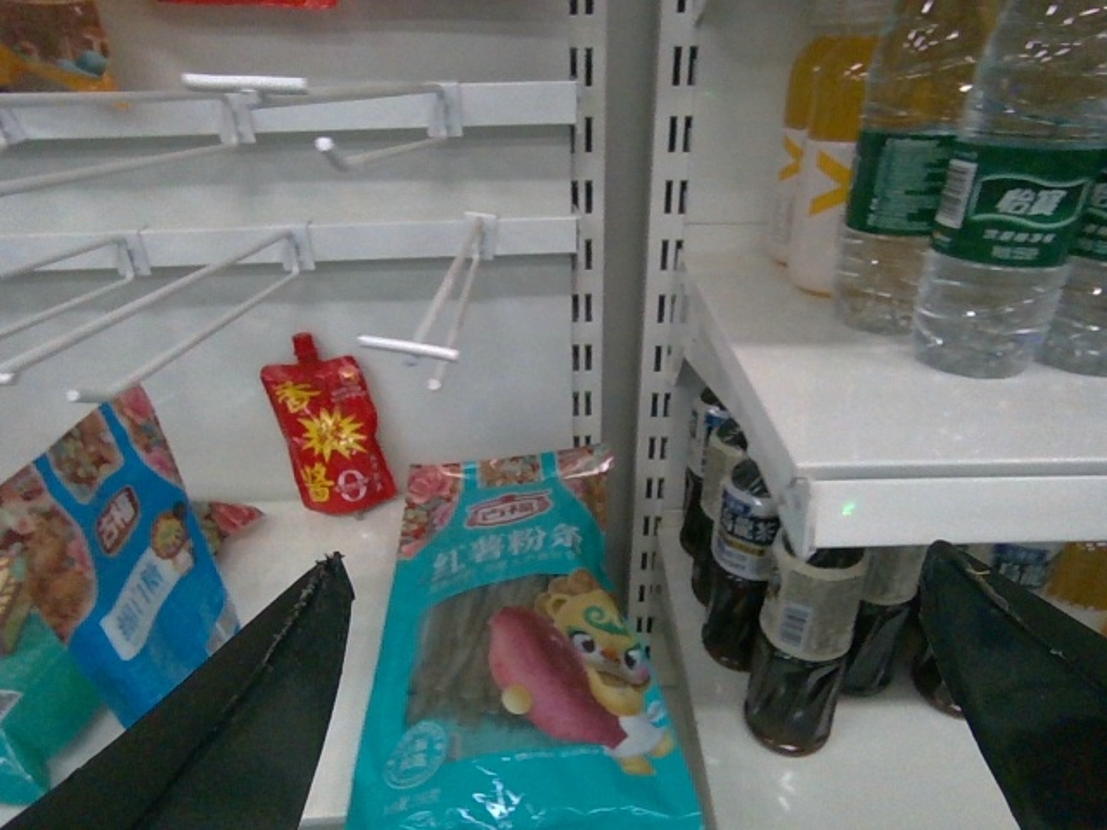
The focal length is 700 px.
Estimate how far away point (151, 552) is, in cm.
41.5
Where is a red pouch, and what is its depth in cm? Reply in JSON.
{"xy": [324, 434], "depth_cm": 64.3}
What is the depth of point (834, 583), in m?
0.42
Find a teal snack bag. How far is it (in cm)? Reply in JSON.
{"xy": [519, 675], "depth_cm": 44.1}
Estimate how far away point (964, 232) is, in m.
0.34
